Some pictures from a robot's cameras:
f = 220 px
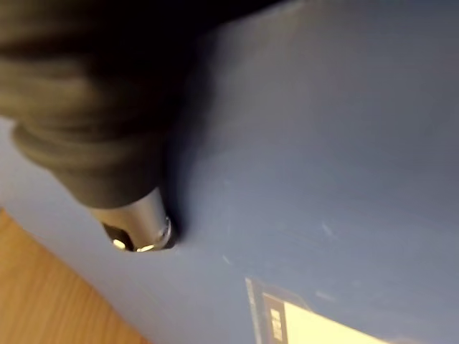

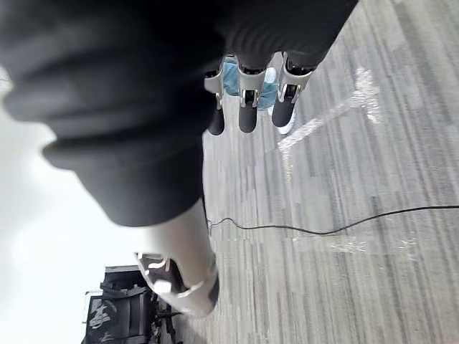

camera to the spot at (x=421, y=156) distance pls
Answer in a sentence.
The camera is separated from the spot at (x=421, y=156) by 58.0 cm.
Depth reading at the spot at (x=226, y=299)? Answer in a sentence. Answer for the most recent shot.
The spot at (x=226, y=299) is at a depth of 141.4 cm.
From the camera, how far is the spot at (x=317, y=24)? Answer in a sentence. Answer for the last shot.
Along the camera's viewing axis, the spot at (x=317, y=24) is 7.5 cm out.
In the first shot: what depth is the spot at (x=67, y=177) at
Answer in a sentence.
The picture puts the spot at (x=67, y=177) at a depth of 7.0 cm.
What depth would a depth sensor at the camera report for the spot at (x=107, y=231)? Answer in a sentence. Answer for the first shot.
The spot at (x=107, y=231) is at a depth of 8.9 cm.
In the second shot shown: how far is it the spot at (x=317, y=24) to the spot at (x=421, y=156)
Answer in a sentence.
Measured point to point, the spot at (x=317, y=24) and the spot at (x=421, y=156) are 71.5 cm apart.
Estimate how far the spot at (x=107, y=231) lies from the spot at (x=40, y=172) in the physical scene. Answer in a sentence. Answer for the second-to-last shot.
Measured in 3D, the distance from the spot at (x=40, y=172) to the spot at (x=107, y=231) is 8.5 cm.
